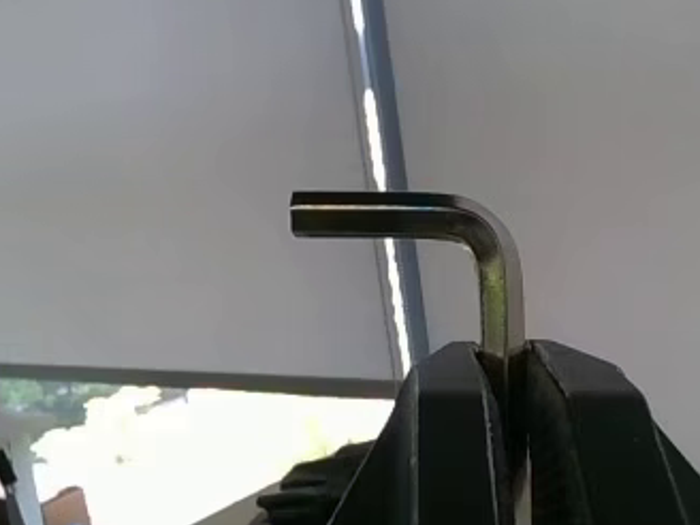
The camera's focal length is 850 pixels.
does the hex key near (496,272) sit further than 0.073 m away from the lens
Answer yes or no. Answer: Yes
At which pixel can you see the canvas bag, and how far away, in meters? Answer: No canvas bag visible
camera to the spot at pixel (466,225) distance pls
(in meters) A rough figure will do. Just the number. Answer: 0.10
